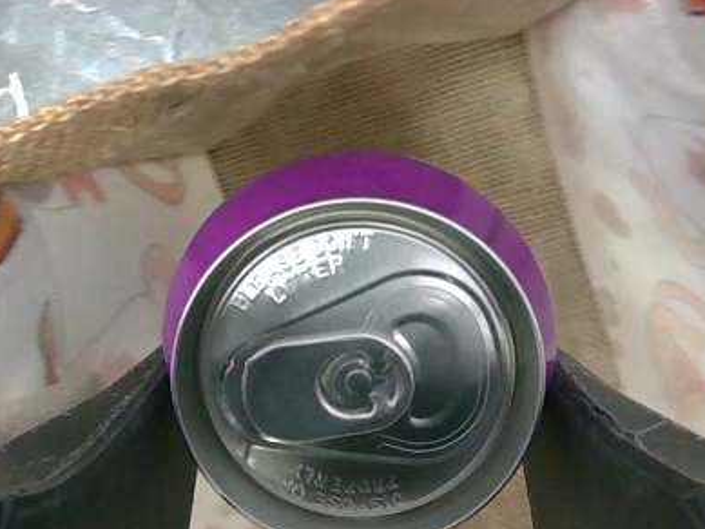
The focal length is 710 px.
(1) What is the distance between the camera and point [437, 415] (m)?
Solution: 0.112 m
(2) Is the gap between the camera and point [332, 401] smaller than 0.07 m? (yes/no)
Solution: No
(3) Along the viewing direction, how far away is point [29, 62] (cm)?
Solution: 25.4 cm
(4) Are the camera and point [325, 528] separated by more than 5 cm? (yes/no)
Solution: Yes
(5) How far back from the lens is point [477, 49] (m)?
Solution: 0.208 m
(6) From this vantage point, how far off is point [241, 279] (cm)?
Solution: 11.0 cm
